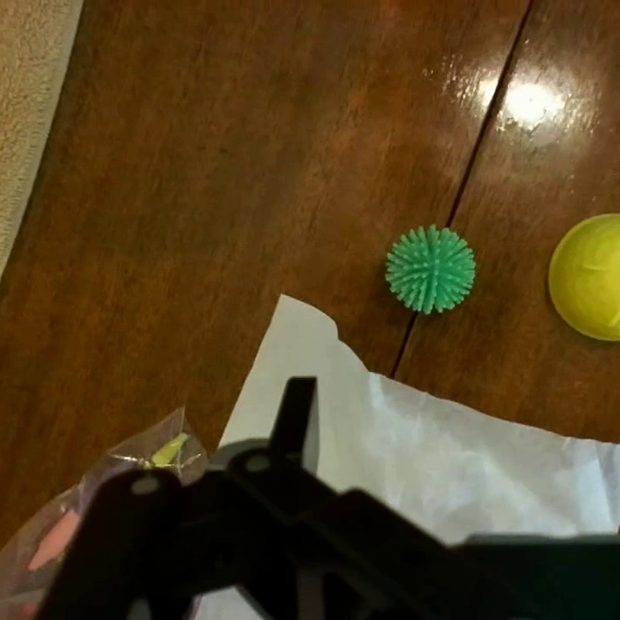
Reading the image from its left edge, does the green spiky ball located at (430, 270) come later than the yellow cup located at (619, 277)? no
After swapping the positions of the green spiky ball located at (430, 270) and the yellow cup located at (619, 277) in an editor, which side of the green spiky ball located at (430, 270) is the yellow cup located at (619, 277) on, left or right? left
